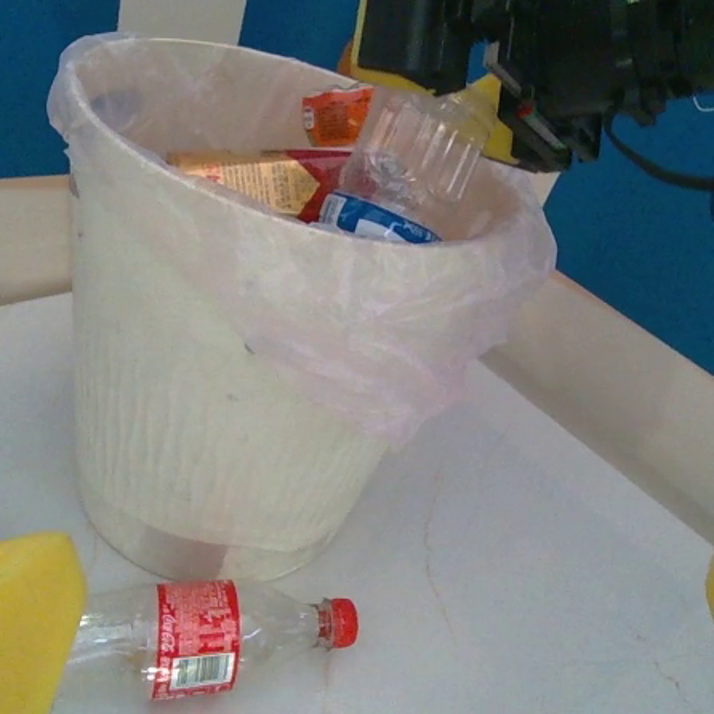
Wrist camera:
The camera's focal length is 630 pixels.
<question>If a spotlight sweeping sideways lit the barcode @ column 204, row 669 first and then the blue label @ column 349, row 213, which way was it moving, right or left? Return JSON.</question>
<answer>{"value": "right"}</answer>
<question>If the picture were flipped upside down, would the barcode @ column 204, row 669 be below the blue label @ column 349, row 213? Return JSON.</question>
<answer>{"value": "no"}</answer>
